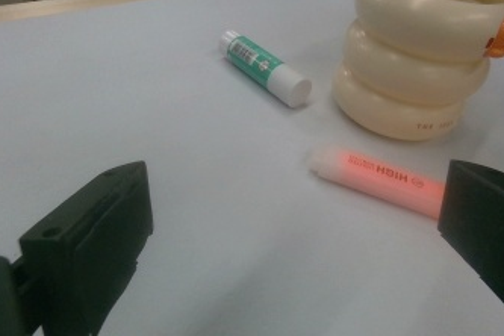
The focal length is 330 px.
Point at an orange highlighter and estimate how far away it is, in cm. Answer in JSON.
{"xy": [377, 179], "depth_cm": 19.6}
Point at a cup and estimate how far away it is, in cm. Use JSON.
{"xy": [419, 56], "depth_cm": 20.0}
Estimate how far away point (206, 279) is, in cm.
15.4
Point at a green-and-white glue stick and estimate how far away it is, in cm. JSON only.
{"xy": [264, 67], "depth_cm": 26.2}
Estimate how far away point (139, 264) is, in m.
0.156
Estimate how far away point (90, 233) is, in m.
0.063
